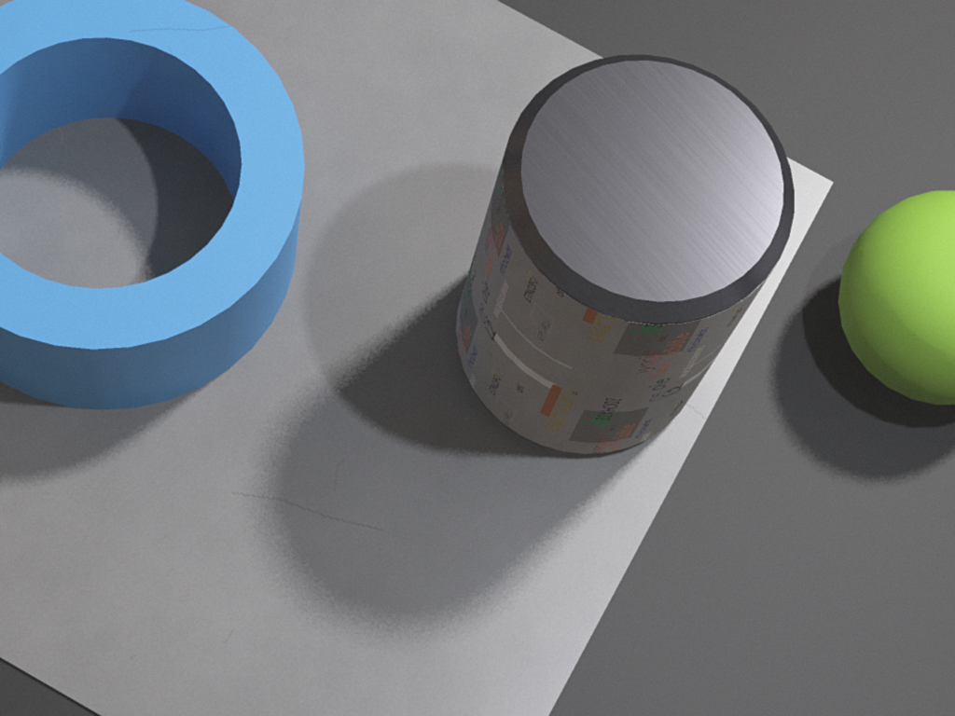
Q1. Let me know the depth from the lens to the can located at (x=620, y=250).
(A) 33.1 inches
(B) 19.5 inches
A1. B

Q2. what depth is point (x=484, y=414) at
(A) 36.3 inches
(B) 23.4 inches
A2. B

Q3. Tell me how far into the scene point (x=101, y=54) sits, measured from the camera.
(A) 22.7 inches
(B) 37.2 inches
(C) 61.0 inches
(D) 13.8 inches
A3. A

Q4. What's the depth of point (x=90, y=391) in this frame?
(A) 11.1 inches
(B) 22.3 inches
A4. B

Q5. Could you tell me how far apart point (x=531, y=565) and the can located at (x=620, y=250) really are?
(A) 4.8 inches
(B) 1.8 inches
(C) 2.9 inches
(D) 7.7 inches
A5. A

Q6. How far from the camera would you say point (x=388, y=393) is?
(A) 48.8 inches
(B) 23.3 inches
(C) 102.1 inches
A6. B

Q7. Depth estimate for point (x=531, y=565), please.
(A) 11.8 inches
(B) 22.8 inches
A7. B

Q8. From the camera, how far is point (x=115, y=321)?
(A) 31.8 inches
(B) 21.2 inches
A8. B

